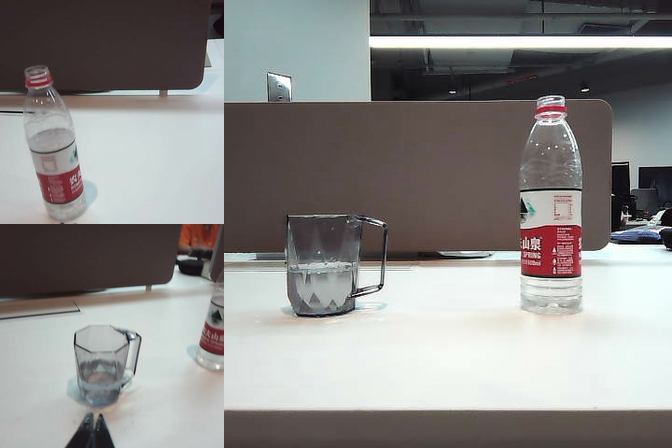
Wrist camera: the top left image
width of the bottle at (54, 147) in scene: 6.0cm
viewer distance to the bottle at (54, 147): 32.1cm
